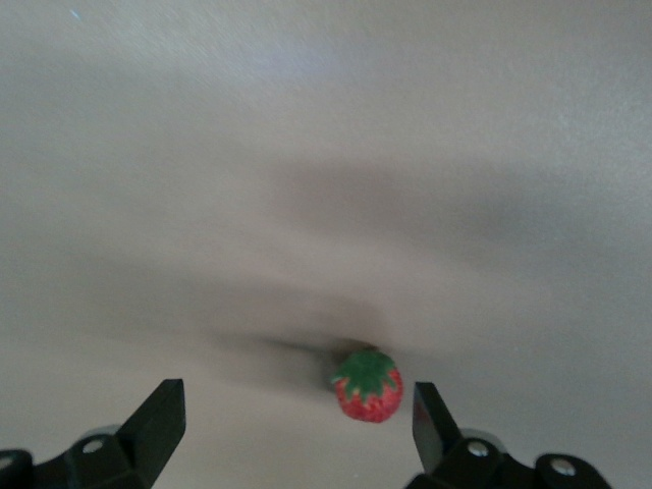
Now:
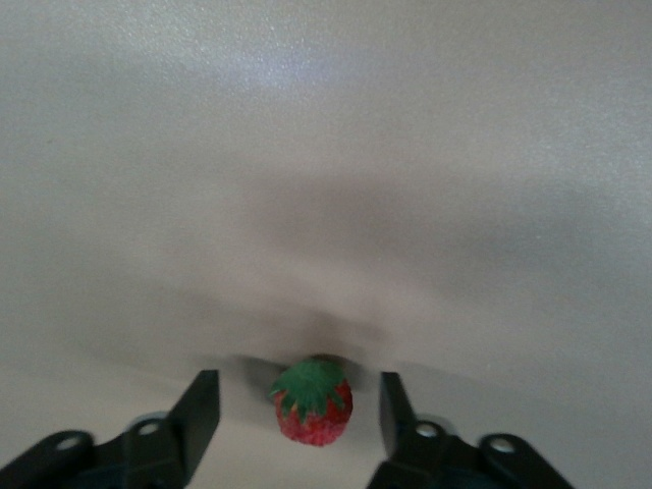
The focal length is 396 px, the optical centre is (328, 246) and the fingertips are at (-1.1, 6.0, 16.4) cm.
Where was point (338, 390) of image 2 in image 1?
[392, 376]
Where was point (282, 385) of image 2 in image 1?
[344, 373]
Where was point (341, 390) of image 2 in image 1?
[394, 375]
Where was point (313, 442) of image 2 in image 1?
[373, 420]
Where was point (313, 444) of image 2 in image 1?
[372, 421]
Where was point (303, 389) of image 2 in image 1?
[363, 376]
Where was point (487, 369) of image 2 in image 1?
[514, 351]
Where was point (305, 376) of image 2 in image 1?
[363, 365]
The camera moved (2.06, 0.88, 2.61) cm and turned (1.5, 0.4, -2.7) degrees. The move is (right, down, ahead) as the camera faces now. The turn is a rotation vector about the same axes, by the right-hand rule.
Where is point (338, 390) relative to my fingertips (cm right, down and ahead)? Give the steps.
In image 1: (392, 376)
Lens distortion: small
Corrected for the turn = (392, 376) rotated by (-1.5, -0.4, 2.7) degrees = (383, 390)
Shift in x = 383 − 338 = 45 px
Pixels from centre = 383 − 328 = 55 px
Depth = (focal length × move right − pixels from centre × move ahead) / shift = (396 × 2.06 − 55 × 2.61) / 45 = (815.76 − 143.55) / 45 = 672.21 / 45 = 14.9 cm
Right of the camera = (x − centre x) × depth / focal length = (338 − 328) × 14.9 / 396 = 0.4 cm
Down from the camera = (y − centre y) × depth / focal length = (390 − 246) × 14.9 / 396 = 5.4 cm
Offset = (right, down, depth) − fingertips = (0.4, 5.4, 14.9) − (-1.1, 6.0, 16.4) = (1.5, -0.6, -1.5) cm
Is that point where the fingertips would close? yes
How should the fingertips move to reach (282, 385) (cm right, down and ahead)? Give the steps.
In image 1: (344, 373)
Lens distortion: small
Corrected for the turn = (344, 373) rotated by (-1.5, -0.4, 2.7) degrees = (335, 385)
Shift in x = 335 − 282 = 53 px
Pixels from centre = 335 − 328 = 7 px
Depth = (focal length × move right − pixels from centre × move ahead) / shift = (396 × 2.06 − 7 × 2.61) / 53 = (815.76 − 18.27) / 53 = 797.49 / 53 = 15.0 cm
Right of the camera = (x − centre x) × depth / focal length = (282 − 328) × 15.0 / 396 = -1.7 cm
Down from the camera = (y − centre y) × depth / focal length = (385 − 246) × 15.0 / 396 = 5.3 cm
Offset = (right, down, depth) − fingertips = (-1.7, 5.3, 15.0) − (-1.1, 6.0, 16.4) = (-0.6, -0.7, -1.4) cm
Is that point where the fingertips would close? yes
